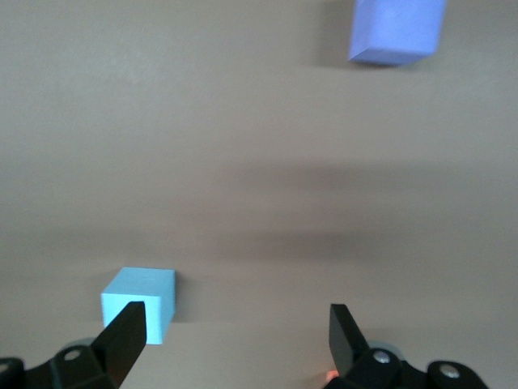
Would the purple block located at (396, 29) remain out ahead of the end effector after it moves 6.6 cm forward? Write 1 for yes and 0 for no. -> 1
What lateral offset do the fingertips have to make up to be aligned with the blue block located at (144, 283)? Use cm. -> 11.7 cm to the left
what's the forward distance to the blue block located at (144, 283) from the fingertips along the approach axis
Use cm. -> 17.9 cm
Relative to my fingertips, how far to the side is the purple block located at (396, 29)? Use cm. -> 12.9 cm to the right
